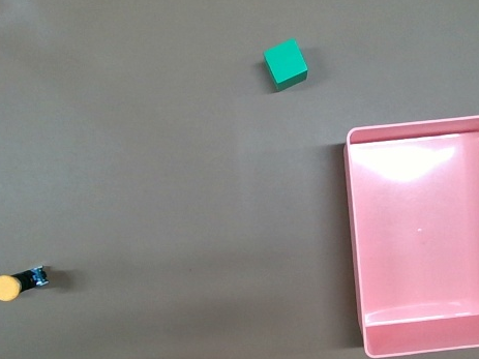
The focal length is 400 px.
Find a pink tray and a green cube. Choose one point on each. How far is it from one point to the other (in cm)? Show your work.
Pink tray: pixel (437, 186), depth ~ 63.5 cm
Green cube: pixel (285, 62), depth ~ 56.7 cm
Gap in the image plane ~ 29.4 cm
Depth gap = 63.5 - 56.7 = 6.8 cm
Straight-line distance = sqrt(gap in the image plane**2 + depth gap**2) = sqrt(29.4**2 + 6.8**2) = 30.2 cm
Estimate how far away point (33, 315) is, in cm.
66.2
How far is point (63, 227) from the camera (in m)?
0.64
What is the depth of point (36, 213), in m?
0.64
